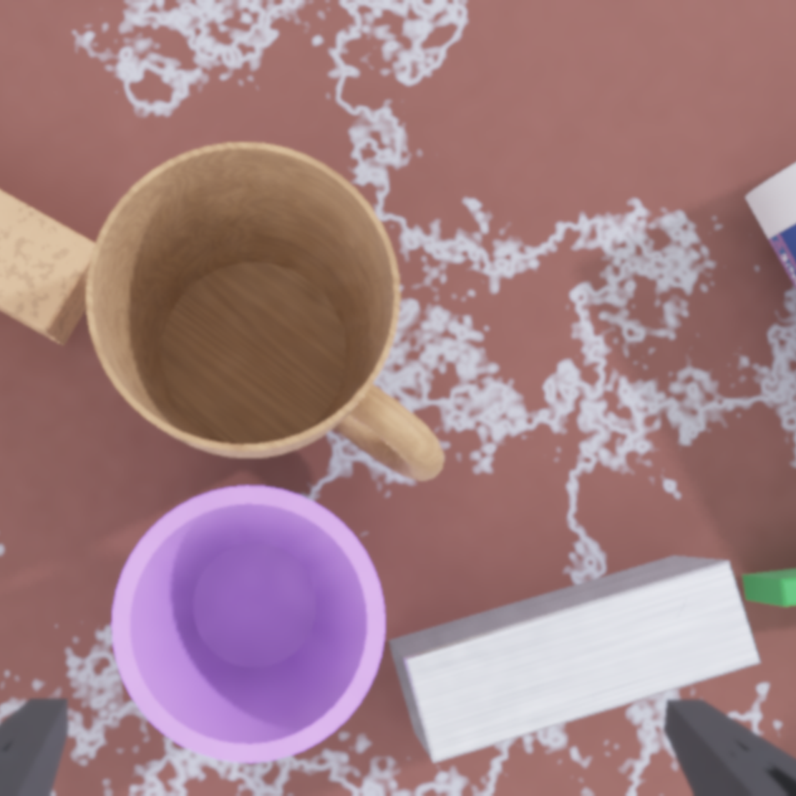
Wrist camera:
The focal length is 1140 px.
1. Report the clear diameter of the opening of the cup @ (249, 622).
61 mm
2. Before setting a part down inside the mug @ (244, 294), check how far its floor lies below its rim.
95 mm
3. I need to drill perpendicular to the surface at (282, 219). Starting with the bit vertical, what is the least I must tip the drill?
86°
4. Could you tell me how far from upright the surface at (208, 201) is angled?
2°
